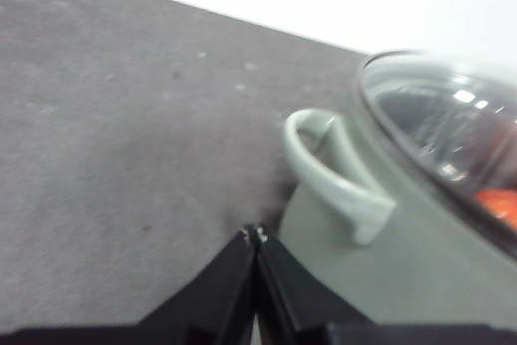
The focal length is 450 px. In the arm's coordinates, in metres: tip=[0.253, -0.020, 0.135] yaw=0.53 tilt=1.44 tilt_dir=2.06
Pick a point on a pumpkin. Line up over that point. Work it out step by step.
Pumpkin: at (516, 210)
Where the gripper would land: below the image
Error right in the image: about 0.185 m
Error up in the image: about 0.129 m
Image right, in the arm's axes = (cos(yaw), sin(yaw)) = (cos(0.53), sin(0.53)) = (0.863, 0.506)
Image up, in the arm's axes = (-sin(yaw), cos(yaw)) = (-0.506, 0.863)
Move = error right * image right + error up * image up = 0.185 * (0.863, 0.506) + 0.129 * (-0.506, 0.863) = (0.094, 0.205) m
New position = tip + move = (0.253, -0.020) + (0.094, 0.205) = (0.347, 0.185) m
Distance to move = sqrt(0.094^2 + 0.205^2) = 0.226 m
Already lined up (within 0.02 m)? 0.226 >= 0.02, so no
